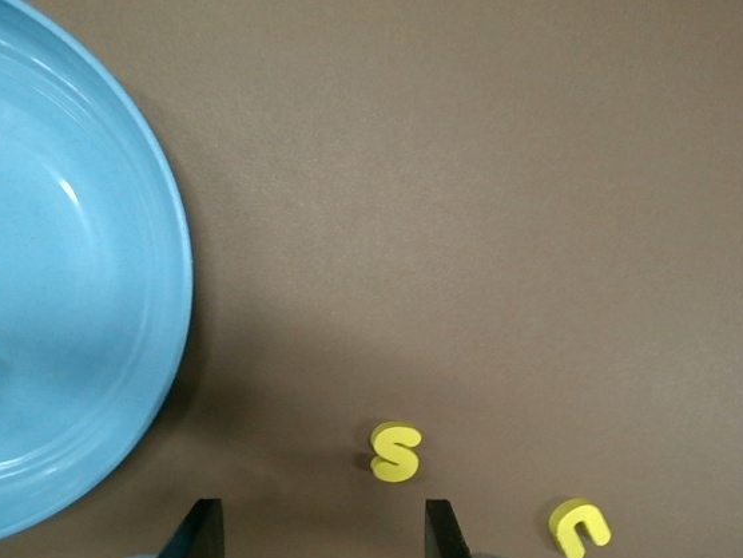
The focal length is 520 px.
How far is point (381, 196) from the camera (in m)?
0.213
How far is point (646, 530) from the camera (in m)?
0.249
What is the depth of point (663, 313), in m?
0.237
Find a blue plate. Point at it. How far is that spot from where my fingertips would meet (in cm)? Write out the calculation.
Where the fingertips would meet: pixel (323, 522), depth ≈ 16.4 cm
Blue plate: pixel (59, 250), depth ≈ 19.4 cm
Ahead = object depth - fingertip depth = 19.4 - 16.4 = 3.0 cm
Right of the fingertips ≈ -10.1 cm
Down from the fingertips ≈ -9.1 cm
Total distance = √(ahead² + right² + down²) = √(3.0² + (-10.1)² + (-9.1)²) = 13.9 cm
